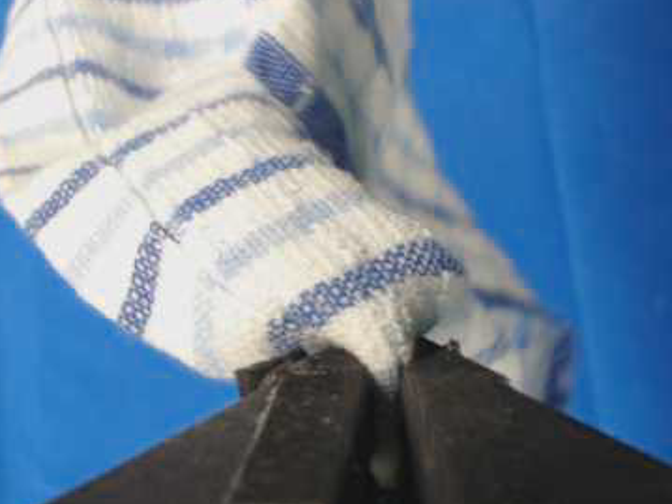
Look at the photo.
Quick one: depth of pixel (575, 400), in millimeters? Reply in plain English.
Pixel (575, 400) has a depth from the camera of 579 mm.
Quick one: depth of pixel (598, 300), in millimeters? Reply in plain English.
Pixel (598, 300) is at a depth of 598 mm.
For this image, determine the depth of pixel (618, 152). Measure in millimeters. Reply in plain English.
From the lens, pixel (618, 152) is about 610 mm away.
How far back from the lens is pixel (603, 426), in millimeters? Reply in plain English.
The distance from the camera to pixel (603, 426) is 580 mm.
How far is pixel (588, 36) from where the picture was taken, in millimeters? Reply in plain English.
Measured from the camera, pixel (588, 36) is 622 mm away.
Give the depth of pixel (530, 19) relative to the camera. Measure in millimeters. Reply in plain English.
Relative to the camera, pixel (530, 19) sits at a depth of 621 mm.
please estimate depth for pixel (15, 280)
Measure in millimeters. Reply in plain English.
Measured from the camera, pixel (15, 280) is 557 mm away.
